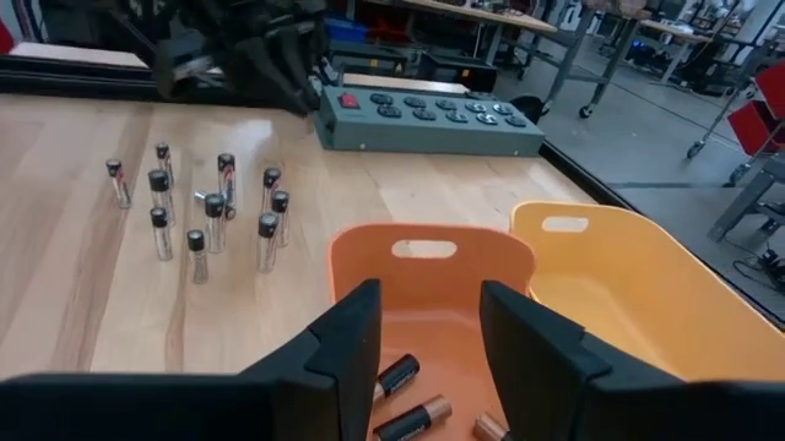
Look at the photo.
(1) Need the left-right offset of the grey power strip wrt the fingertips. Tell me briefly.
Solution: 3.9 centimetres left, more or less.
(2) Out of the silver-and-black battery at pixel column 162, row 237 and the orange bin at pixel column 429, row 283, which is closer to the end effector? Answer in a sentence.
Solution: The answer is the orange bin.
(3) what's the forward distance to the grey power strip from the fingertips along the approach axis
Tell me briefly.
Solution: Estimated 40.9 centimetres.
